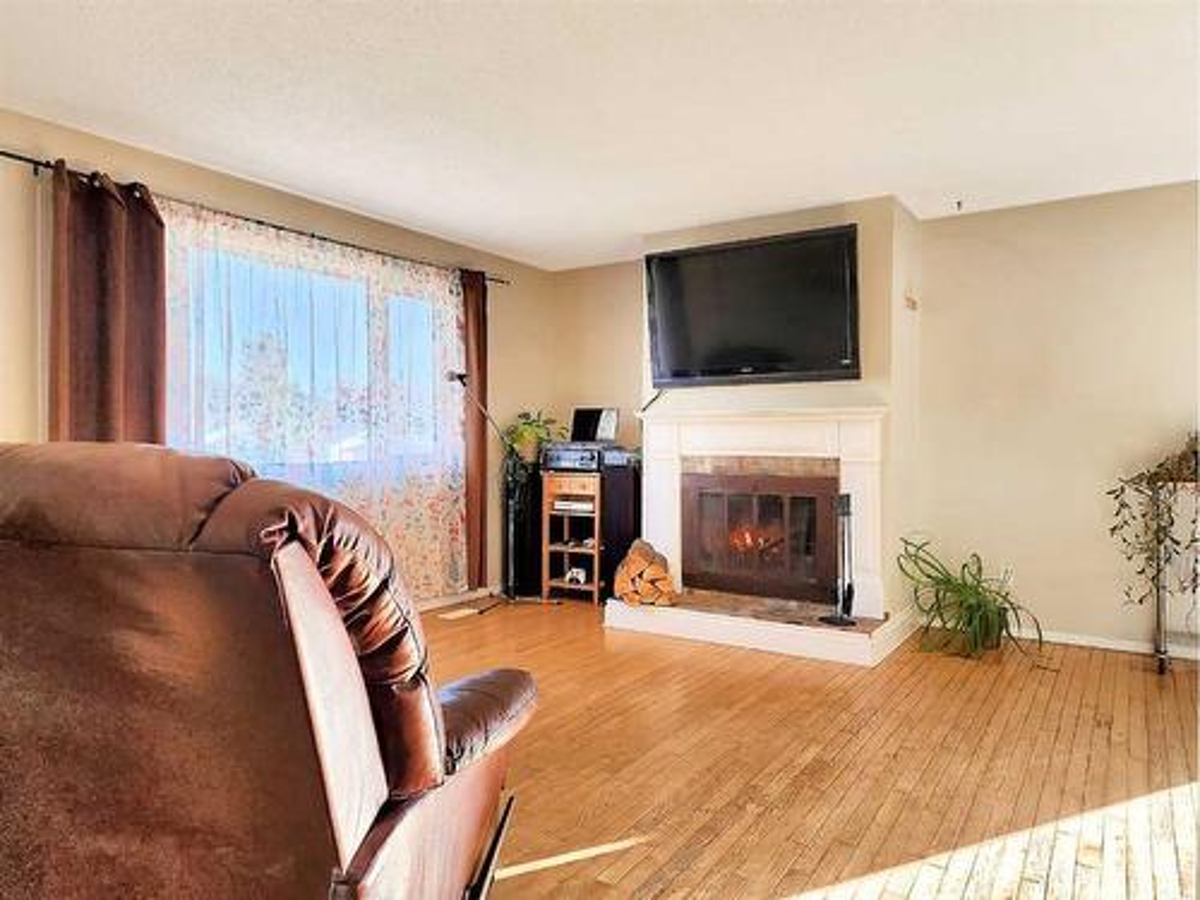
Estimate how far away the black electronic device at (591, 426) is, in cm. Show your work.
Edge pixels: (571, 424), (618, 424)
Real span ~ 35.3 cm
Apparent span = 618 - 571 = 47 px
Focal length ~ 760 px
Distance = focal length * real span / apparent span = 760 * 35.3 / 47 = 570.8 cm
